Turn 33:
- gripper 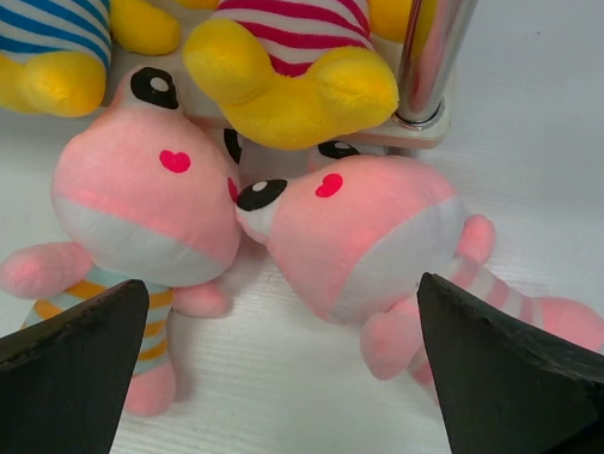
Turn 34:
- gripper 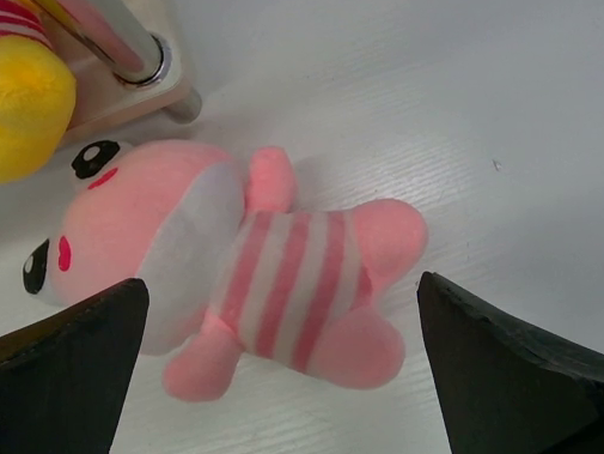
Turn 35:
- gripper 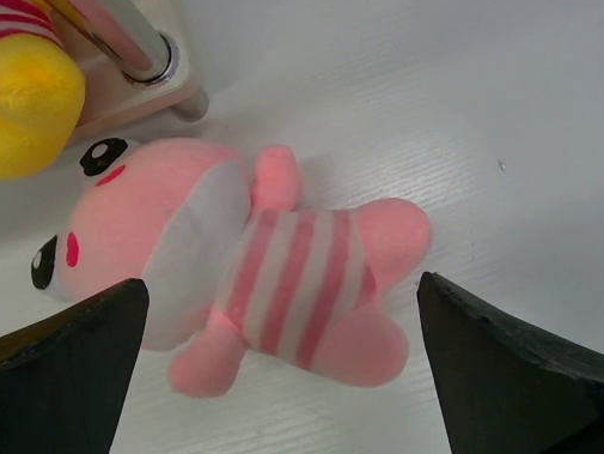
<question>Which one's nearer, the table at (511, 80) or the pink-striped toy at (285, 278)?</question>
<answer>Pretty sure it's the pink-striped toy.</answer>
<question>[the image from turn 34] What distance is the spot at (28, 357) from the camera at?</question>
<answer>It's 8.5 centimeters away.</answer>
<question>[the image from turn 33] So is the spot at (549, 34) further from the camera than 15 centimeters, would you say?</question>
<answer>yes</answer>
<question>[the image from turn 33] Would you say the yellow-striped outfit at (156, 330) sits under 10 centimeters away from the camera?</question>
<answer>no</answer>
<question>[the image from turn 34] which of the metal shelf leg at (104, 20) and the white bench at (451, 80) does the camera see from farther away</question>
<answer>That would be the white bench.</answer>
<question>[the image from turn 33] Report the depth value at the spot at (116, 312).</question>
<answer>Close to 12.4 centimeters.</answer>
